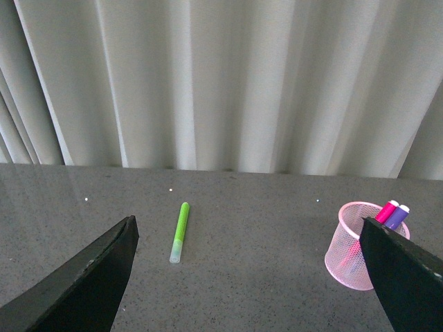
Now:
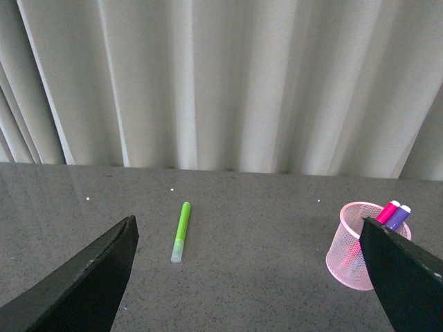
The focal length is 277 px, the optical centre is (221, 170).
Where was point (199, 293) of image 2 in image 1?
[197, 294]
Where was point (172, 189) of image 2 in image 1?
[170, 190]
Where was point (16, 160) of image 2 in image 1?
[14, 161]
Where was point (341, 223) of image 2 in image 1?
[340, 223]
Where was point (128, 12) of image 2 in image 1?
[126, 12]
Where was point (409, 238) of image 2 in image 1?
[408, 237]
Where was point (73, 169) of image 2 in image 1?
[72, 169]
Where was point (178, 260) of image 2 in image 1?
[177, 260]
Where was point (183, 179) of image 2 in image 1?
[181, 179]
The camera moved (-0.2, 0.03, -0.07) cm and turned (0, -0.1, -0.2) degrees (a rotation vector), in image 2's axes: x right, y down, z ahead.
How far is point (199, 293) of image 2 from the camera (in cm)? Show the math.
In image 1: (197, 294)
Lens distortion: small
With the camera's turn undone = (197, 294) rotated by (0, 0.1, 0.2) degrees = (197, 294)
Disparity in x = 197 - 199 = -2 px, too small to triangulate
Depth: about 38.4 cm
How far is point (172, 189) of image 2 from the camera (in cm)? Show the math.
In image 1: (170, 190)
Lens distortion: small
With the camera's turn undone = (170, 190) rotated by (0, 0.1, 0.2) degrees = (170, 190)
Disparity in x = 170 - 172 = -2 px, too small to triangulate
Depth: about 58.8 cm
